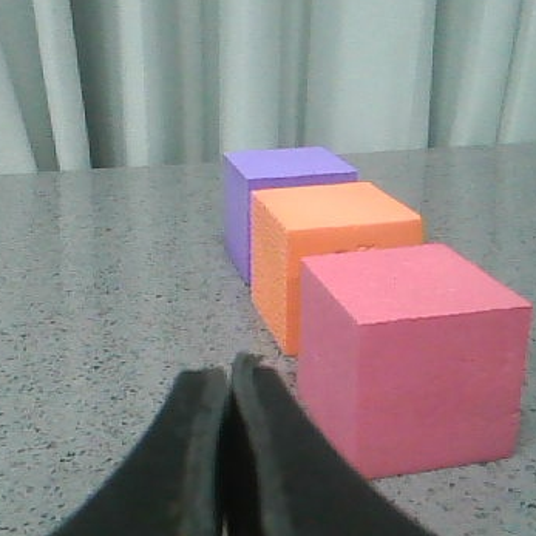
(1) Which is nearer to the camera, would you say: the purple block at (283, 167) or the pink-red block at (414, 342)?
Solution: pink-red block
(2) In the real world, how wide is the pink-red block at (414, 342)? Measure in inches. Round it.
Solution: 3
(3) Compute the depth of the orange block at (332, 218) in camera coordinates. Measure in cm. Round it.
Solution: 33
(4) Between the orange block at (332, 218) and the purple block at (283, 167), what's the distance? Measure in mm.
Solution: 89
